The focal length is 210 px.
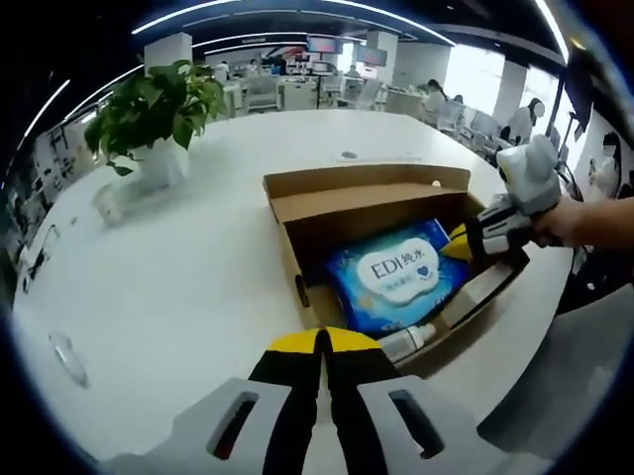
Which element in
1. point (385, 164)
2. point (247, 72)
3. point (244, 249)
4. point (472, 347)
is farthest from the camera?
point (247, 72)

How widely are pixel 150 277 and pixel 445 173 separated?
1.724 feet

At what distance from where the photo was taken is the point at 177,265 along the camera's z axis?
25.6cm

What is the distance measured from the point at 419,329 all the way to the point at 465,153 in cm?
85.2

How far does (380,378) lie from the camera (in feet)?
0.199

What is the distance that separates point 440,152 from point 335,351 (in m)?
0.785

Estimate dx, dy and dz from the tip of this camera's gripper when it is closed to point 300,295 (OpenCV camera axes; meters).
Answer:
(-0.016, -0.003, 0.037)

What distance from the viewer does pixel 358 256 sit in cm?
24.4

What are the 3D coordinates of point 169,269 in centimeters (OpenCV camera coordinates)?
(-23.3, 5.1, 24.8)

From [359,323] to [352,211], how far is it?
0.116m

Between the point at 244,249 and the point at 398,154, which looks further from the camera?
the point at 398,154

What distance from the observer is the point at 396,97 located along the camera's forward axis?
3280mm

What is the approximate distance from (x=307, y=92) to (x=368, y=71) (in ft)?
4.530

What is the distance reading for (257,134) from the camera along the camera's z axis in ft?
2.071

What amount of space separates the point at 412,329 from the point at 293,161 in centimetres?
43.7

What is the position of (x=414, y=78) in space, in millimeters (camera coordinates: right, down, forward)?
(2555, -4457, 4273)

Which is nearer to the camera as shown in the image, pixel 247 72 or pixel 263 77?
pixel 263 77

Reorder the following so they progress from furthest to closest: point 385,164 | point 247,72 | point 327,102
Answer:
point 247,72 > point 327,102 > point 385,164

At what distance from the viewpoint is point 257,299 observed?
0.236 m

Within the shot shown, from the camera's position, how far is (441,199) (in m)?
0.266

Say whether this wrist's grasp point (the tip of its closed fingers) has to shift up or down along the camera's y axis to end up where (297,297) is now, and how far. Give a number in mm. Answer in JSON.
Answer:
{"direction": "down", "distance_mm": 24}

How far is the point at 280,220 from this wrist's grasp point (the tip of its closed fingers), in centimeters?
11.1

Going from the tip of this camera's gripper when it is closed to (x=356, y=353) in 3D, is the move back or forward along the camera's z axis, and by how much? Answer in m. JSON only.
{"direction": "back", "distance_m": 0.043}

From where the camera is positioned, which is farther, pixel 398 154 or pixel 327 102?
pixel 327 102

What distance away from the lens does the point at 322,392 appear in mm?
165

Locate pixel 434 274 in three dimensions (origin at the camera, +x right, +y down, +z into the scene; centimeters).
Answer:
(13.5, 4.8, 22.8)

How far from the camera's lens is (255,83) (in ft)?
7.396
